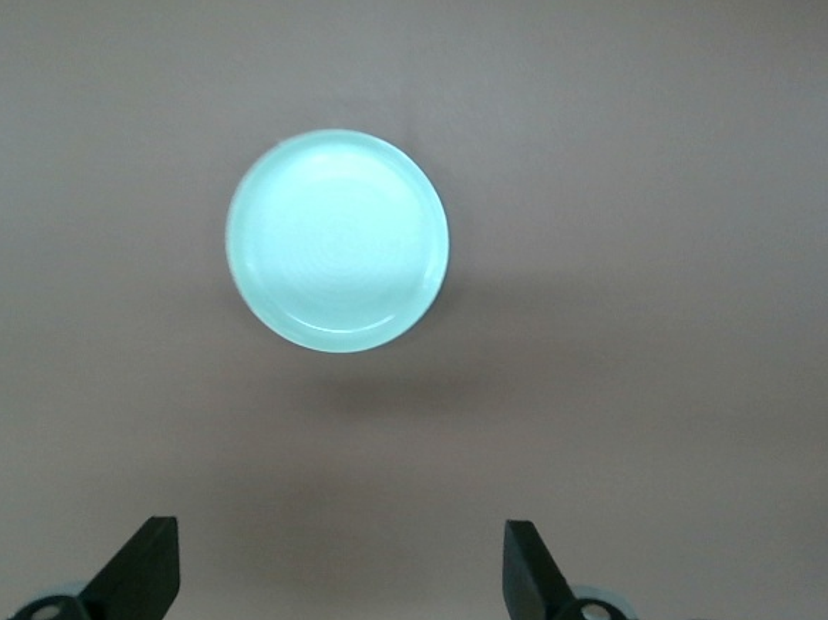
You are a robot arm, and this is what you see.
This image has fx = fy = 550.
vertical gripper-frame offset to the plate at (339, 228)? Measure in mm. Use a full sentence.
In gripper coordinates, the vertical delta from the gripper's pointing axis to the plate is 116 millimetres up.
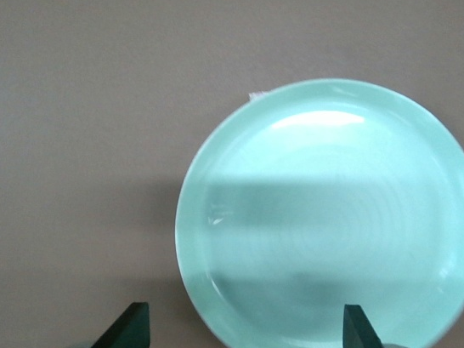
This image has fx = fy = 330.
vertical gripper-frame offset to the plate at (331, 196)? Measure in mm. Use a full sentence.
In gripper coordinates, the vertical delta from the gripper's pointing axis to the plate is 52 millimetres up.
